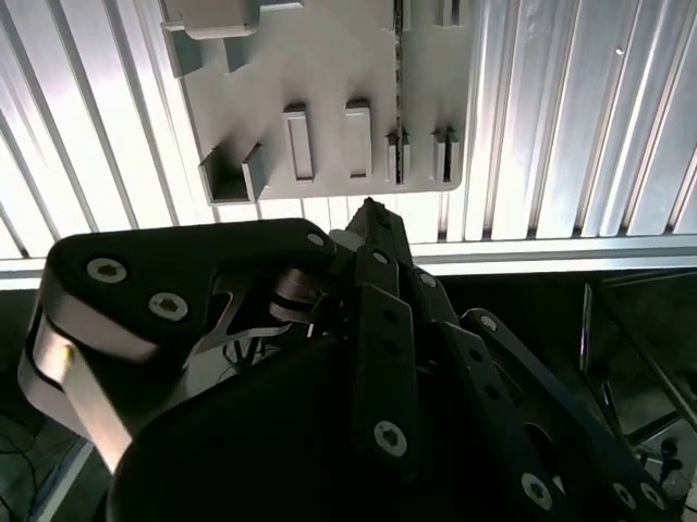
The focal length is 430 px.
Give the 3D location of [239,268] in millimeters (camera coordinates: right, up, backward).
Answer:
(-24, -2, -97)

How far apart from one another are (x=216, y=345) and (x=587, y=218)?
36.4cm

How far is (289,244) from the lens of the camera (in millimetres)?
109

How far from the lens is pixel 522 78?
0.31 metres

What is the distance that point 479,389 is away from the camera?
85 millimetres

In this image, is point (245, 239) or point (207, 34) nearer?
point (245, 239)

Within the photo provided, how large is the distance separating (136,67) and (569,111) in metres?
0.33

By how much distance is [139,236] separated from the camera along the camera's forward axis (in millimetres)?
86

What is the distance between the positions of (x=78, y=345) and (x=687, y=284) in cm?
165.2

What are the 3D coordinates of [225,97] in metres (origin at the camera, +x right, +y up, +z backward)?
(-0.091, 0.121, -0.323)

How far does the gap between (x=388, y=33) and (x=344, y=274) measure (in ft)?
0.79

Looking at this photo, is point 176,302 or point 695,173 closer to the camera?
point 176,302

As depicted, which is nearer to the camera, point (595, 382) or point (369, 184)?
point (369, 184)

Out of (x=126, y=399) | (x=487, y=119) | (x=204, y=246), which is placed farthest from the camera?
(x=487, y=119)

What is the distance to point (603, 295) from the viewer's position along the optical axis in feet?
3.76

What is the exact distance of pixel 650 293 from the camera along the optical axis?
1.33 m

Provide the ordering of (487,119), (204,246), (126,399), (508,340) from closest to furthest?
(126,399) → (204,246) → (508,340) → (487,119)

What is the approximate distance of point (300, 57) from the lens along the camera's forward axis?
306 mm

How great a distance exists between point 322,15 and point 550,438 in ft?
0.95

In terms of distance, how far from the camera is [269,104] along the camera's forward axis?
32.4cm

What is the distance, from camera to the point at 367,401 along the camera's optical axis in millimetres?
71

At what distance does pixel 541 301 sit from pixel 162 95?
1308mm

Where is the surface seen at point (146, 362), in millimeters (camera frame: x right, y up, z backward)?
(-33, -18, -71)
